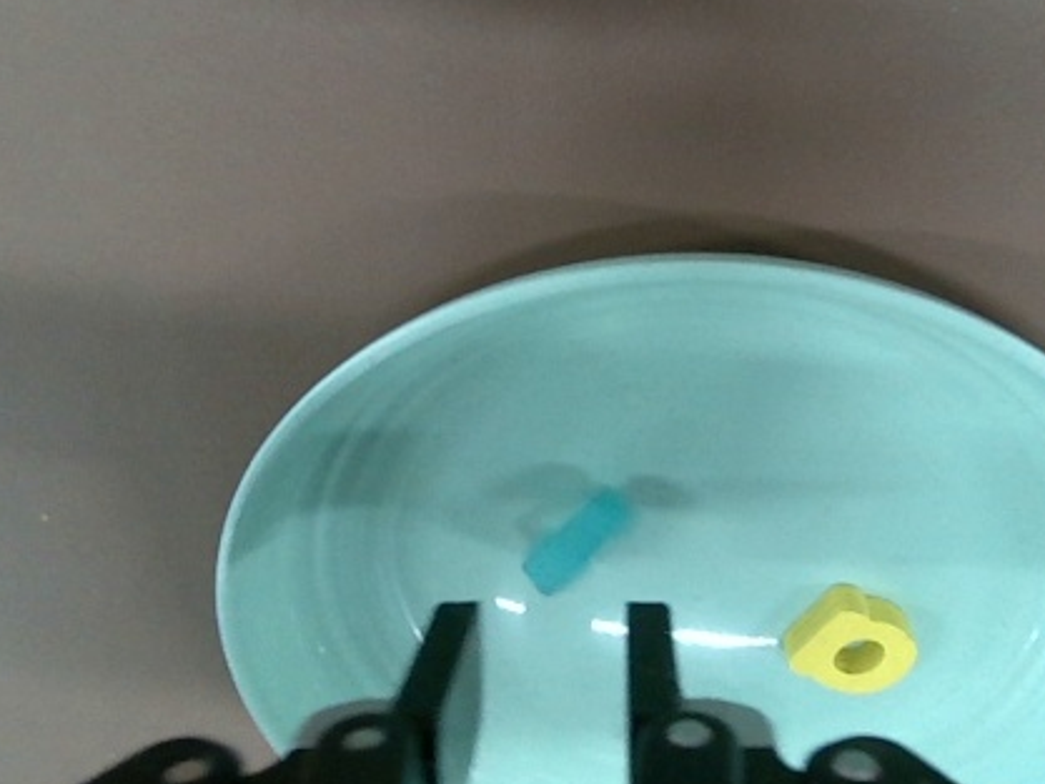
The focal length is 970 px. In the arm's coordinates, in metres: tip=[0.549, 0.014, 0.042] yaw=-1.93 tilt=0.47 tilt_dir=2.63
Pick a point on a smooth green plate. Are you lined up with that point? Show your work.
Smooth green plate: pixel (805, 424)
Going straight down, the gripper lands at: (574, 480)
Gap right in the picture ≈ 0.046 m
Gap up in the picture ≈ 0.016 m
Picture right, in the arm's axes = (cos(yaw), sin(yaw)) = (cos(-1.93), sin(-1.93)) = (-0.352, -0.936)
Picture up, in the arm's axes = (-sin(yaw), cos(yaw)) = (0.936, -0.352)
Move = gap right × picture right + gap up × picture up = 0.046 × (-0.352, -0.936) + 0.016 × (0.936, -0.352) = (-0.001, -0.049) m
New position = tip + move = (0.549, 0.014) + (-0.001, -0.049) = (0.548, -0.035) m
Distance to move = √((-0.001)² + (-0.049)²) = 0.049 m
Lined up (within 0.02 m)? 0.049 ≥ 0.02, so no
